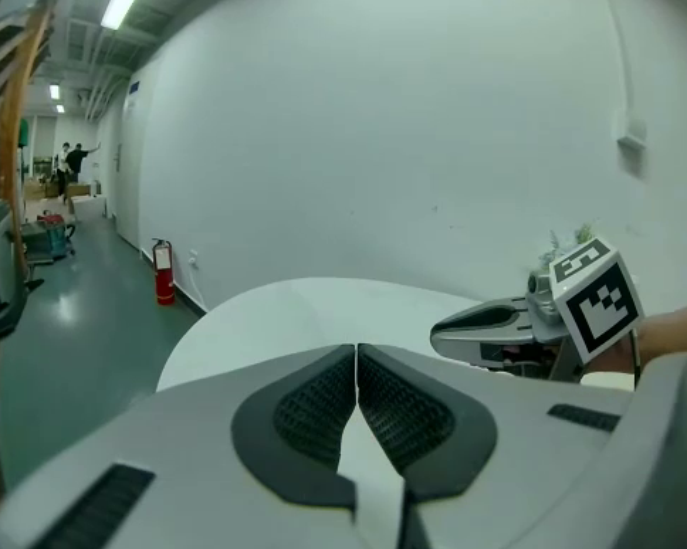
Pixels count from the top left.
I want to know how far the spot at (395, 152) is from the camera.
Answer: Approximately 21.7 inches.
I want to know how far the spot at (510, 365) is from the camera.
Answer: Approximately 6.3 inches.
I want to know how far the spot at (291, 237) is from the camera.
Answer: Approximately 31.9 inches.
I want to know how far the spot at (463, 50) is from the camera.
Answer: Approximately 14.2 inches.
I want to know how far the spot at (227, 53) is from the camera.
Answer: Approximately 28.7 inches.
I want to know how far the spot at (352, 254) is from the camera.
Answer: Approximately 27.9 inches.
